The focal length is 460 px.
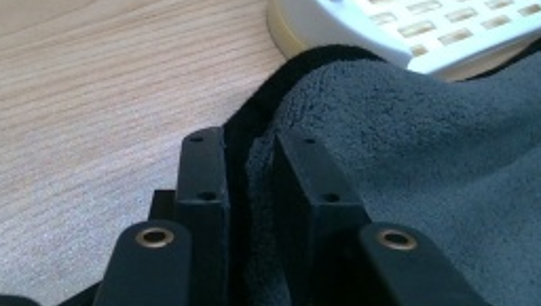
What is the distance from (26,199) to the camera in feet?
0.340

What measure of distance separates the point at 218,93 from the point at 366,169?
0.053 meters

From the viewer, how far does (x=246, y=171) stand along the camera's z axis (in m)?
0.102

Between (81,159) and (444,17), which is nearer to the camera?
(81,159)

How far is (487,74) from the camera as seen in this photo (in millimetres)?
204

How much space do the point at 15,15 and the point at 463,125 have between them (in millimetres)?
138

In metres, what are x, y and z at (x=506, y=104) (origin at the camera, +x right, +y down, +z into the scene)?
(0.074, -0.016, 0.158)

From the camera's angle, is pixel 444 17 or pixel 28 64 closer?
pixel 28 64

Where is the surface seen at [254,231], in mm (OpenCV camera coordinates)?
(-4, 16, 95)

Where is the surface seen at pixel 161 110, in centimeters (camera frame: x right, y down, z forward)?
(-3.3, -1.3, 13.4)

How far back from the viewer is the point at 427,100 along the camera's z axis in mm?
133

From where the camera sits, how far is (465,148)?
0.476ft

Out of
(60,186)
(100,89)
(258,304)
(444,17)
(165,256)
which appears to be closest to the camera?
(165,256)

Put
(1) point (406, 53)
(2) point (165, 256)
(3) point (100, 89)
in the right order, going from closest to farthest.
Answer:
(2) point (165, 256) < (3) point (100, 89) < (1) point (406, 53)

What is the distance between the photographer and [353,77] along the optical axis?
0.403 ft

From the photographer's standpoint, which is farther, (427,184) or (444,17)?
(444,17)

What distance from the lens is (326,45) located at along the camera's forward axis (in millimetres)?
153

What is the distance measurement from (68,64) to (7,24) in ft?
0.078

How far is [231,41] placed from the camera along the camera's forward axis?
0.162 m

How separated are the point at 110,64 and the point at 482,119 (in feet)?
0.371

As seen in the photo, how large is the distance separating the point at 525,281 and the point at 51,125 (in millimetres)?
124

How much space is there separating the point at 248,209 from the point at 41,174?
0.178ft

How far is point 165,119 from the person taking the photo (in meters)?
0.132
